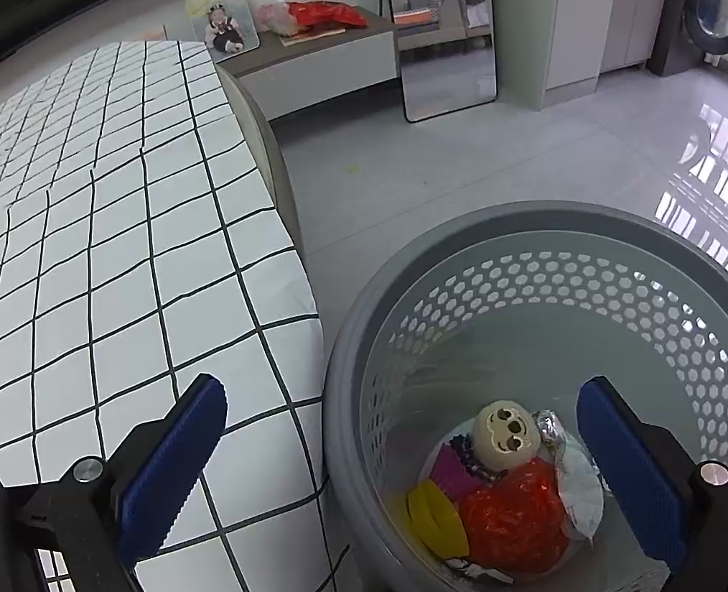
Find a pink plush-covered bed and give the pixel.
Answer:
no pink plush-covered bed in this image
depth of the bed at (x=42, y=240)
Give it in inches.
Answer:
10.2
